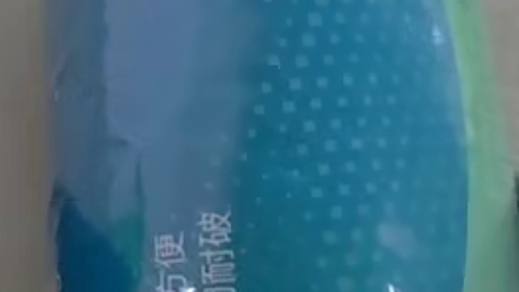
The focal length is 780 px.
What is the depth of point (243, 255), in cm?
7.2
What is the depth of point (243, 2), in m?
0.08
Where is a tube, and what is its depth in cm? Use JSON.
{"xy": [281, 192], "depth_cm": 7.3}
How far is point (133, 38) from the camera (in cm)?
8.0
